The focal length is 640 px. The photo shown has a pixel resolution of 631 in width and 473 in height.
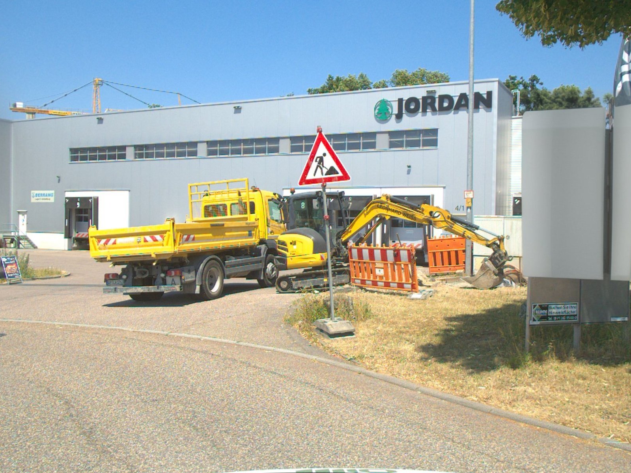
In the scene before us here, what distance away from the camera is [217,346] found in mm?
9585

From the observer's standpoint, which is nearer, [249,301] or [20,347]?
[20,347]

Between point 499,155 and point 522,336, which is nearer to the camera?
point 522,336

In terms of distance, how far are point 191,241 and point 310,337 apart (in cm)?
615

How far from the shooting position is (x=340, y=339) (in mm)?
9078

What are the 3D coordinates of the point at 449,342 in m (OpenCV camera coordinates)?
(1.77, 1.34, 8.41)

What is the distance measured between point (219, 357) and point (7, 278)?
20.5 m

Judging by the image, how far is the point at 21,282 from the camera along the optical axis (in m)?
25.0

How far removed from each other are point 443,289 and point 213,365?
24.1 feet

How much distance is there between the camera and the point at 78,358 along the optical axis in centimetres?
848

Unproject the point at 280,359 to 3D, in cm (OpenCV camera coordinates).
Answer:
(-45, 152, 830)

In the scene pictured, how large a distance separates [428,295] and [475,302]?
4.10ft

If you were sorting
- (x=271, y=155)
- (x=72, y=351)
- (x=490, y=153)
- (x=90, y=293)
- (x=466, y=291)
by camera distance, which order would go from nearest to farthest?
(x=72, y=351), (x=466, y=291), (x=90, y=293), (x=490, y=153), (x=271, y=155)

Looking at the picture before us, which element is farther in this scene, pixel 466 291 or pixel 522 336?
pixel 466 291

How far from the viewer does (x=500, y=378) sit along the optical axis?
657cm

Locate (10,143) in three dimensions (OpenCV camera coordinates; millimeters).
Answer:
(-28444, -8256, 59170)

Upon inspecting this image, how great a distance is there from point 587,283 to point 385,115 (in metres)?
36.4

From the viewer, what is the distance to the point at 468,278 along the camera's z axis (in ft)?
45.8

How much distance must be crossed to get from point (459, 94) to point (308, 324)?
33.1m

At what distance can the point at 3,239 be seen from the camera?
58818 millimetres

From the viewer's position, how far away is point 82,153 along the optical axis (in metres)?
56.9

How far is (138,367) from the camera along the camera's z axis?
7882mm

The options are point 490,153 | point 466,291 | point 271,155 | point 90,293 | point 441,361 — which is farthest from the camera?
point 271,155
